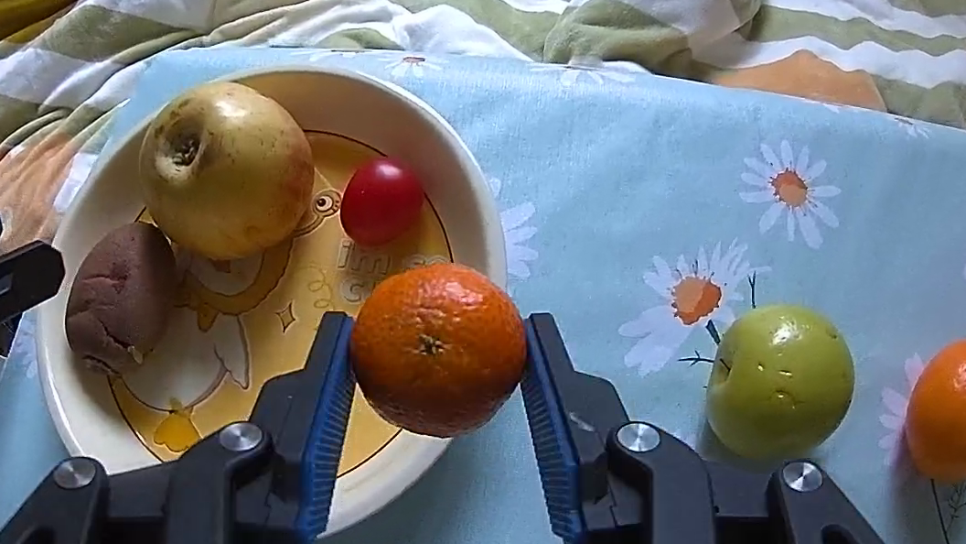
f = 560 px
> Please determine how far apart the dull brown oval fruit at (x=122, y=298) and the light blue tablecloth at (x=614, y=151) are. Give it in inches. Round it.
9 inches
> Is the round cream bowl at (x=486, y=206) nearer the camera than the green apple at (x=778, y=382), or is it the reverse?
the green apple
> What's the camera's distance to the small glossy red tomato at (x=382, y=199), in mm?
212 millimeters
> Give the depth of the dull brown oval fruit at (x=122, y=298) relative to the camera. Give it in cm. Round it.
19 centimeters
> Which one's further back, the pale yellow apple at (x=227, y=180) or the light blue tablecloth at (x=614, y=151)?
the light blue tablecloth
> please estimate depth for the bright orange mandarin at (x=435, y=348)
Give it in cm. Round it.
10 centimeters
